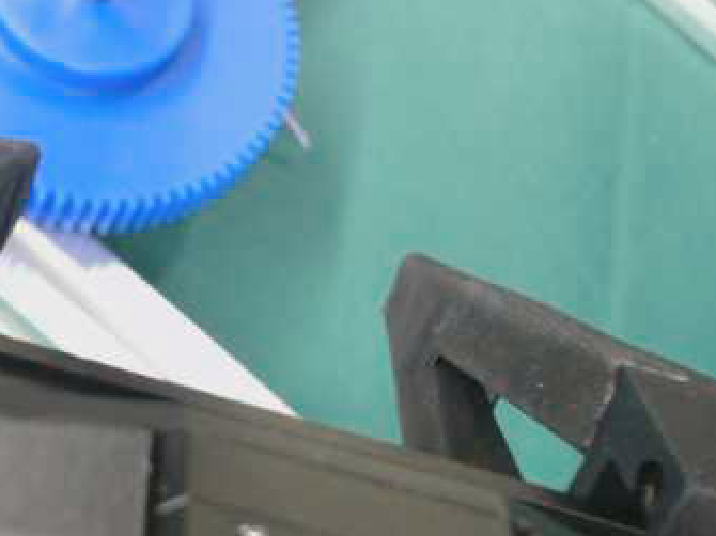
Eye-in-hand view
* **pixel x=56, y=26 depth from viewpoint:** 13.2 inches
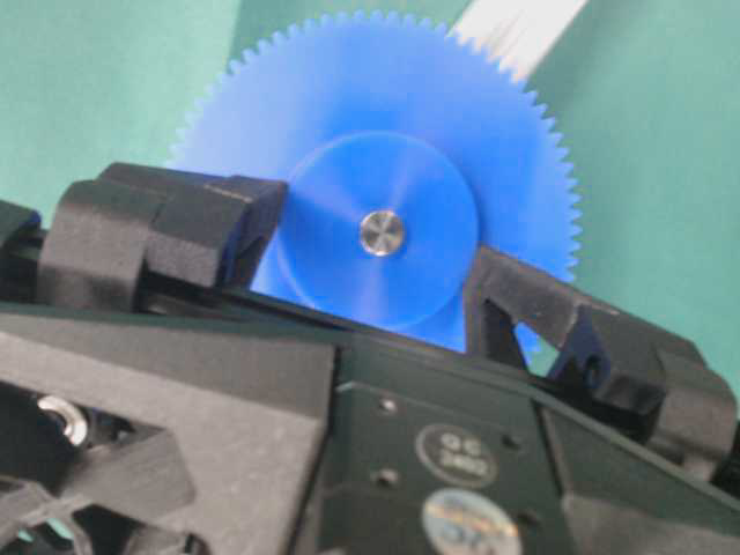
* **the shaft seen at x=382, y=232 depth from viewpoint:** 7.2 inches
